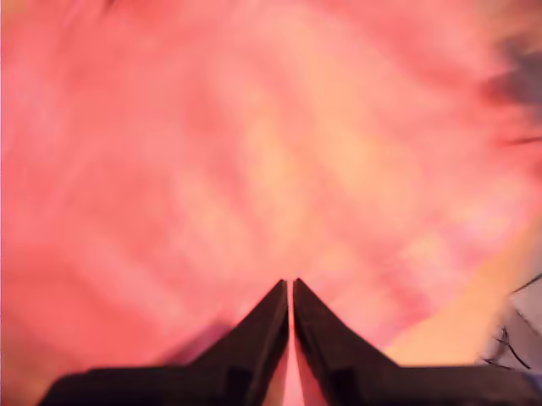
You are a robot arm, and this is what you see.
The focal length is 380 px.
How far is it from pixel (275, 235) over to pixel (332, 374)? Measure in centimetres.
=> about 14 centimetres
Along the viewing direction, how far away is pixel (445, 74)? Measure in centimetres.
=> about 33 centimetres
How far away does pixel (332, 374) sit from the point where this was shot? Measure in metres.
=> about 0.07 metres
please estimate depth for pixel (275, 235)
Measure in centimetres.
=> about 21 centimetres
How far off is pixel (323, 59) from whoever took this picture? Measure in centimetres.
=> about 28 centimetres
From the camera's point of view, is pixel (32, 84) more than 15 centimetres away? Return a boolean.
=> true
